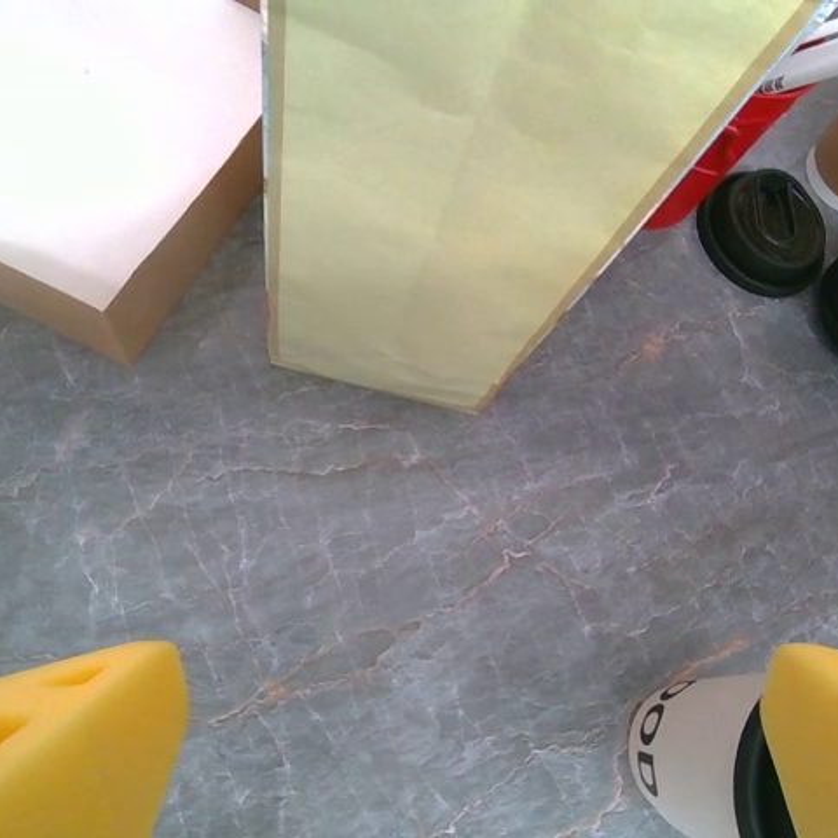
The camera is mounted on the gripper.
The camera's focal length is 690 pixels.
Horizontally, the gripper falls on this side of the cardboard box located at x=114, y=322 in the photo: right
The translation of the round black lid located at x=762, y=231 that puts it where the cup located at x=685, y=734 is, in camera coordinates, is 10 cm left, 24 cm down and 16 cm back.
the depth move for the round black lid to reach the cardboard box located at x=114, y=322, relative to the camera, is closer
